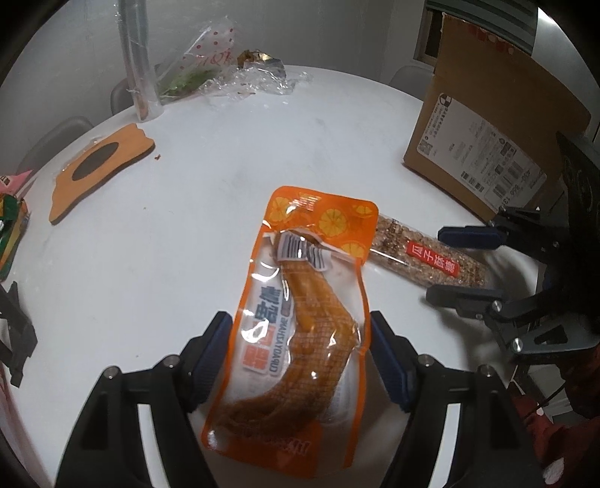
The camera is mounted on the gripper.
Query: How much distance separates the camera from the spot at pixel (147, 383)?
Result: Depth: 6.1 cm.
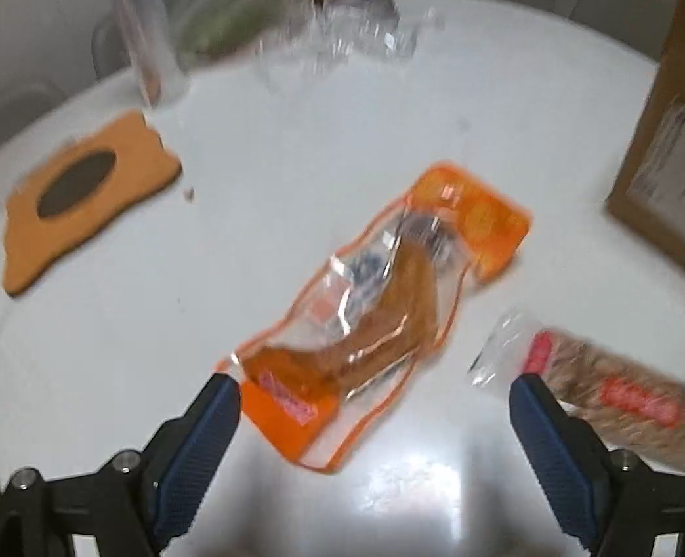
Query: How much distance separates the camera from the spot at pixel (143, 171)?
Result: Depth: 29.8 cm.
